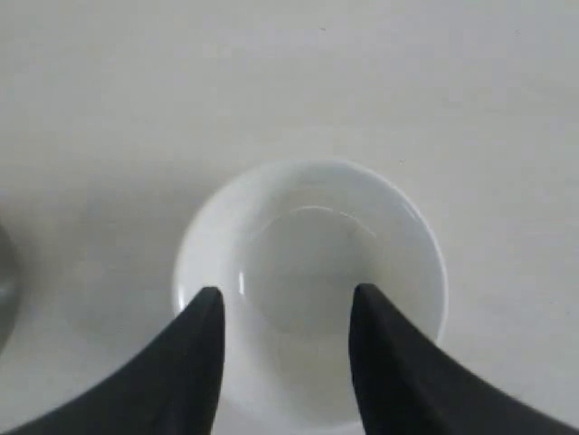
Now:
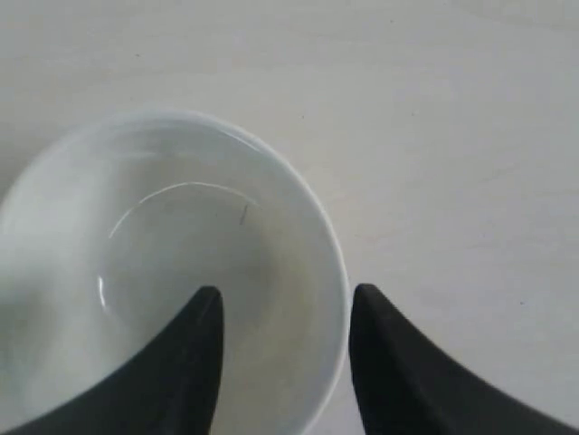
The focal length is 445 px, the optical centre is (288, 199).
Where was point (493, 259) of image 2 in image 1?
[548, 273]
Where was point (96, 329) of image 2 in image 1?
[236, 315]
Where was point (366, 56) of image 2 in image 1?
[450, 118]
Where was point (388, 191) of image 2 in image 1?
[466, 219]
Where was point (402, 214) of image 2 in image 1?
[476, 236]
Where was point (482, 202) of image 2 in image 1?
[540, 229]
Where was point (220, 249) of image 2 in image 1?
[333, 258]
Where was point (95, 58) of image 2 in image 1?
[242, 113]
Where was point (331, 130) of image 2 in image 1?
[422, 172]
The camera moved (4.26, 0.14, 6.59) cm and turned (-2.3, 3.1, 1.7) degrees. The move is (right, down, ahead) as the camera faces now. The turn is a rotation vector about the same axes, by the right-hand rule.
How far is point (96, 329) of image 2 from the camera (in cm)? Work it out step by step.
Same point in image 1: (236, 315)
Lens distortion: small
Corrected for the turn = (236, 315) rotated by (2.3, -3.1, -1.7) degrees = (215, 299)
Disparity in x = 215 - 96 = 119 px
Pixels from centre = 215 - 288 = -73 px
Depth = (focal length · move right - pixels from centre · move ahead) / disparity = (445 · 4.26 - (-73) · 6.59) / 119 = (1895.7 - (-481.07)) / 119 = 2376.77 / 119 = 20.0 cm
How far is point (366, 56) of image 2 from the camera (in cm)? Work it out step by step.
Same point in image 1: (450, 118)
Lens distortion: small
Corrected for the turn = (450, 118) rotated by (2.3, -3.1, -1.7) degrees = (422, 97)
Disparity in x = 422 - 366 = 56 px
Pixels from centre = 422 - 288 = 134 px
Depth = (focal length · move right - pixels from centre · move ahead) / disparity = (445 · 4.26 - 134 · 6.59) / 56 = (1895.7 - 883.06) / 56 = 1012.64 / 56 = 18.1 cm
